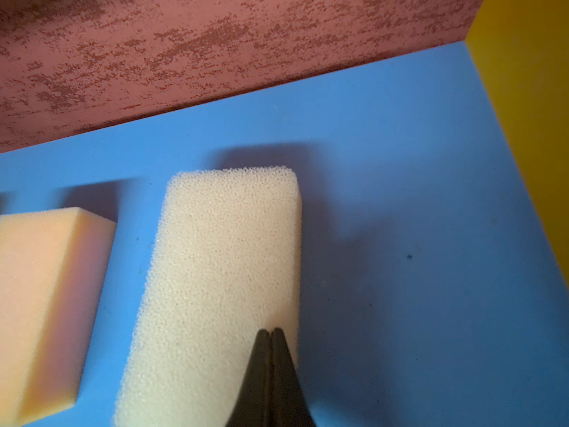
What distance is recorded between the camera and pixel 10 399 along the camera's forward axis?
10.3cm

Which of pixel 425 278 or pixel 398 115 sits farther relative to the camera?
pixel 398 115

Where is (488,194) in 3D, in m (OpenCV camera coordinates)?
(0.094, -0.008, 0.119)

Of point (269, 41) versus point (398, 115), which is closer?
point (398, 115)

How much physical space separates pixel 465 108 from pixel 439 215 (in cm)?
6.0

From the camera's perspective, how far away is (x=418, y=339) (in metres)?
0.11

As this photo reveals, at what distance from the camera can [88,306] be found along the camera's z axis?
5.32 inches

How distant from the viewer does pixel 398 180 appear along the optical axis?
0.13 meters

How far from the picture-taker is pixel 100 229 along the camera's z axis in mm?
146

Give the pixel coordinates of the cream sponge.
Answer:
(224, 277)

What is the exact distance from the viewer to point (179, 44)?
24.4cm

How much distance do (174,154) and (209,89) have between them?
0.570ft

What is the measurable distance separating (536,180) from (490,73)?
58 millimetres

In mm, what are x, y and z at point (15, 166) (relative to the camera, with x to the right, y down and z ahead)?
(-259, -42, 208)

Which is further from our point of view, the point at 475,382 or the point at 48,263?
the point at 48,263

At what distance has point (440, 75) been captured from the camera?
5.67 inches

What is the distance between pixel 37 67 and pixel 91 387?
13.60 inches

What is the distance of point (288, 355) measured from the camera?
0.262ft
